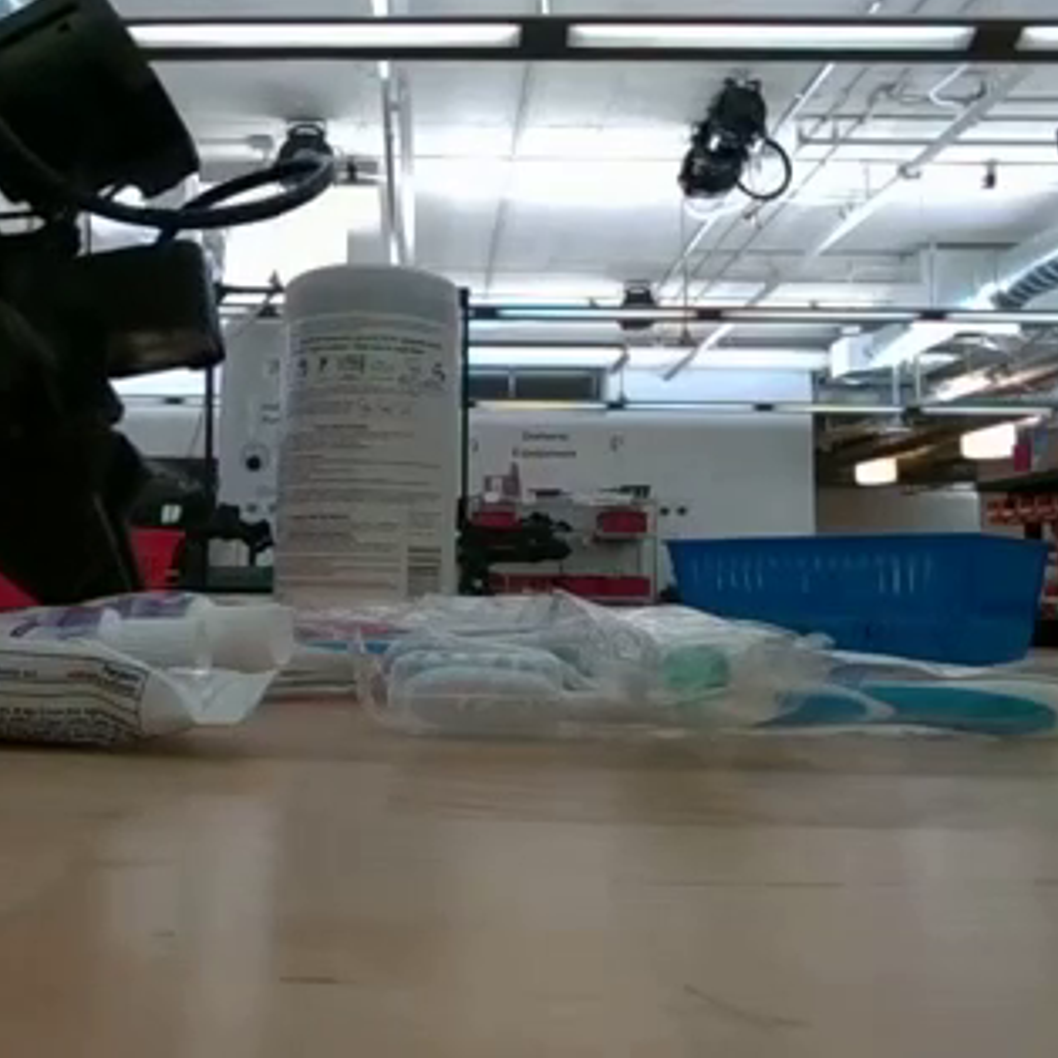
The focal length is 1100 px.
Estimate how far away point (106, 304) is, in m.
0.359
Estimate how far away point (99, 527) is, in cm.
34.2
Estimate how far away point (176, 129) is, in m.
0.389
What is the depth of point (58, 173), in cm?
37.7
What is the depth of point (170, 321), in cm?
35.9
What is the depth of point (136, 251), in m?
0.363
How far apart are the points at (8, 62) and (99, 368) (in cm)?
10.7
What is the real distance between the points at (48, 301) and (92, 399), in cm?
4.9
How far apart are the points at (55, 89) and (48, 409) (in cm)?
11.5
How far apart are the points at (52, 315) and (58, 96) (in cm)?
7.6
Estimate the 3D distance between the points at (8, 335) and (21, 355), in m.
0.007
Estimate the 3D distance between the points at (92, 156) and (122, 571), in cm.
14.5
